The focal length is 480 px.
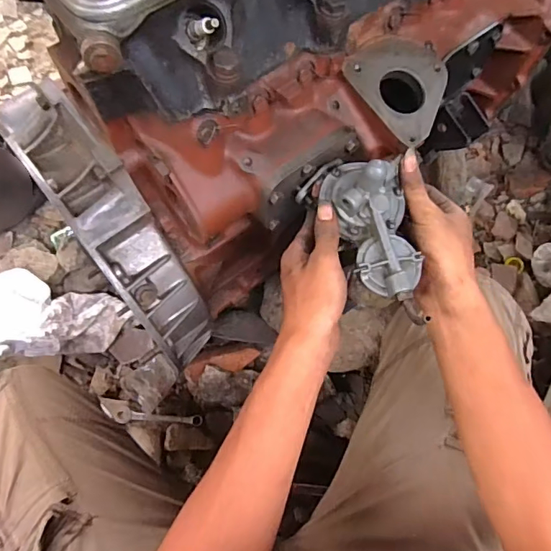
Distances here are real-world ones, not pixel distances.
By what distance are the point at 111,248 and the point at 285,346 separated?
0.211 m

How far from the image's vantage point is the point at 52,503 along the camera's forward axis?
1.500 ft

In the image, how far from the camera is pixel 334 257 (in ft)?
1.288

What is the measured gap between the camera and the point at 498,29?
0.518 meters

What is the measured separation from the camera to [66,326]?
786mm

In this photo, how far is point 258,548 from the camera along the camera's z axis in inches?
13.70

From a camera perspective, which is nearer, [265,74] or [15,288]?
[265,74]

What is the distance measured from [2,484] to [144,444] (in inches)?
11.56

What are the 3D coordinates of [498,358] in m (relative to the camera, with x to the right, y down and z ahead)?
(0.179, 0.067, 0.383)

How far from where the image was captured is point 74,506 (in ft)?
1.501

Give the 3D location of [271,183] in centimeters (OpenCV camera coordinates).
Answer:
(-0.4, -8.3, 43.0)

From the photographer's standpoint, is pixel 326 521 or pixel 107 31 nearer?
pixel 107 31

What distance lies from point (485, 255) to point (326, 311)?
0.590m

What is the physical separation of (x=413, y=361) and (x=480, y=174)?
0.522 meters

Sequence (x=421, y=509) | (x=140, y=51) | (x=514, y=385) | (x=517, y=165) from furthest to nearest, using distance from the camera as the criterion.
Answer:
(x=517, y=165) > (x=421, y=509) > (x=514, y=385) > (x=140, y=51)

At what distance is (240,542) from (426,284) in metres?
0.255

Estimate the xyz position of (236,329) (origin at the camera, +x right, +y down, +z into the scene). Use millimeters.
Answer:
(-62, 85, 760)

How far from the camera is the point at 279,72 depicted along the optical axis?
0.408 metres

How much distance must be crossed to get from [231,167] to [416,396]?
0.302 meters

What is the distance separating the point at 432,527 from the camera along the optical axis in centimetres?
44.7

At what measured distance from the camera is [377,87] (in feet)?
1.476

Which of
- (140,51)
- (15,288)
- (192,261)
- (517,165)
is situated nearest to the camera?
(140,51)

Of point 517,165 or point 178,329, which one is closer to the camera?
point 178,329
